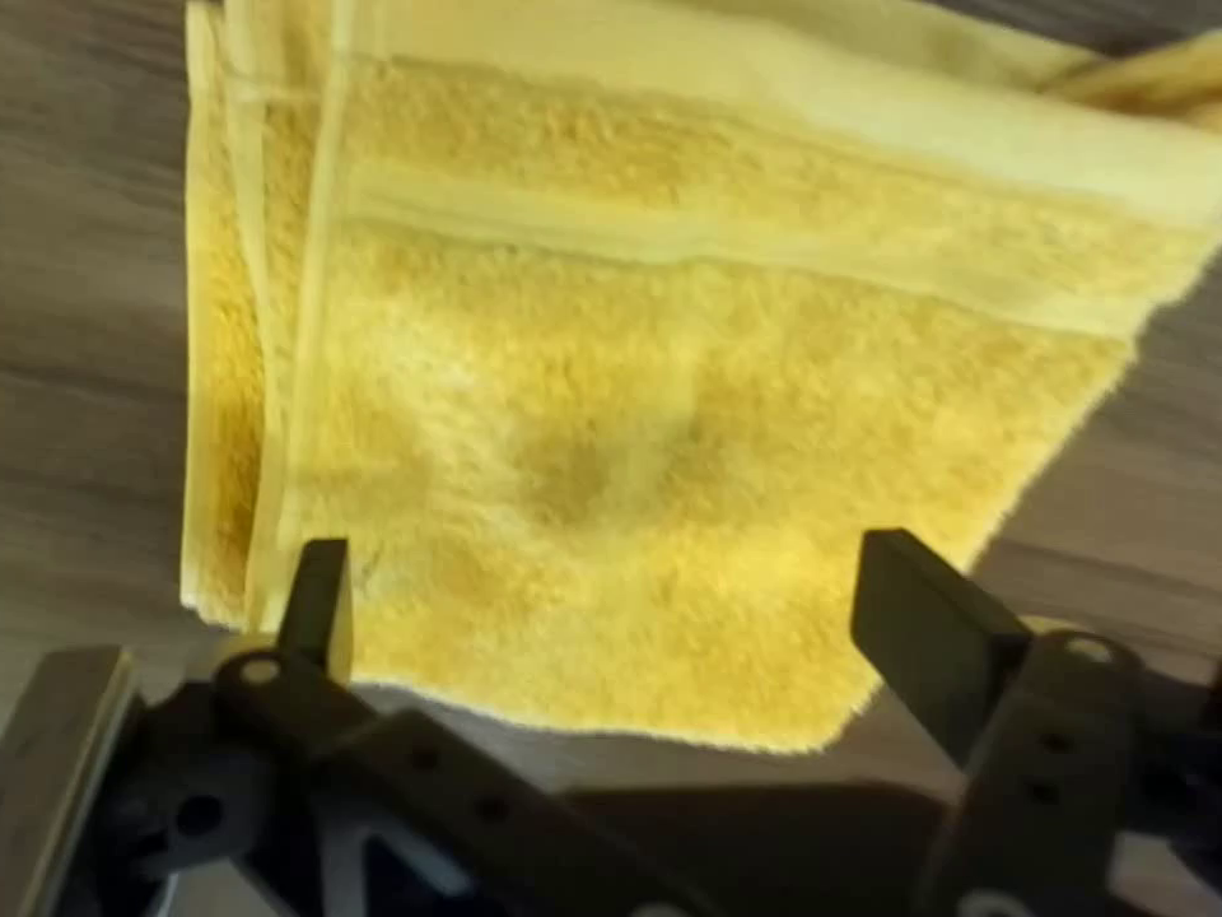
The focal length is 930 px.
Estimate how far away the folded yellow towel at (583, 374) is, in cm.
18.0
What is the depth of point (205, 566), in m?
0.213
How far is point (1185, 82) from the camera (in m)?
0.147
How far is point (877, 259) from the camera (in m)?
0.167
